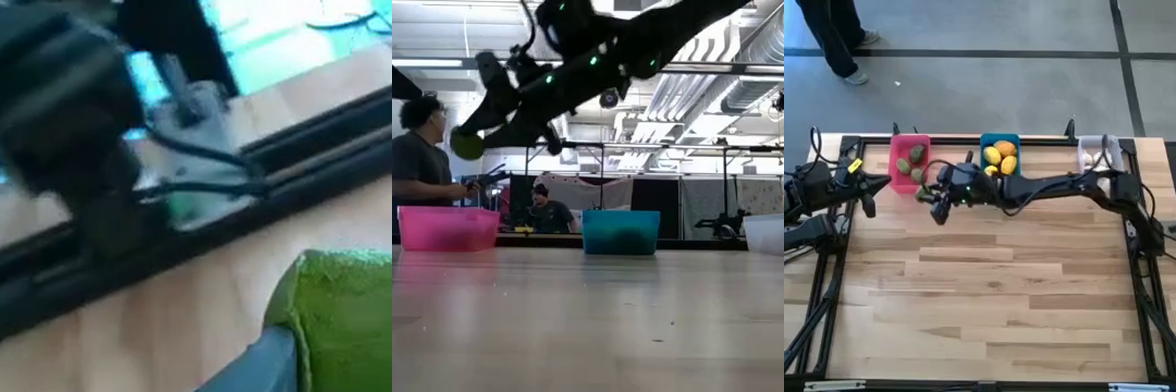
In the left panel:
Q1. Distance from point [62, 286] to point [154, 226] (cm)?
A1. It's about 7.2cm.

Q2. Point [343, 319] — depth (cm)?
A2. Close to 9.5cm.

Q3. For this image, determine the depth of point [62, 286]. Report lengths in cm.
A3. Its depth is about 41.8cm.

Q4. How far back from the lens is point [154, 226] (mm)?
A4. Estimated at 403mm.

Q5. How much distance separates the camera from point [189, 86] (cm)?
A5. Maybe 53.8cm.

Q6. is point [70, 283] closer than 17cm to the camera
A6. No

